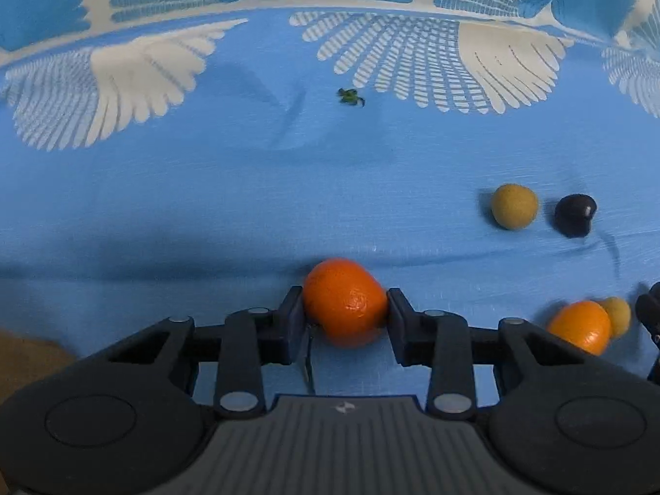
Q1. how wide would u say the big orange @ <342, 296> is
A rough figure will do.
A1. Roughly 4 centimeters.

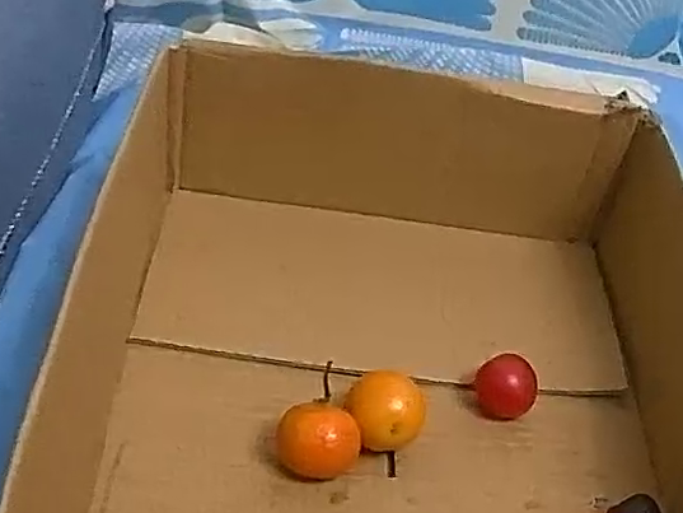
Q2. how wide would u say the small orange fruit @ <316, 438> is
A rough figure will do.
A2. Roughly 4 centimeters.

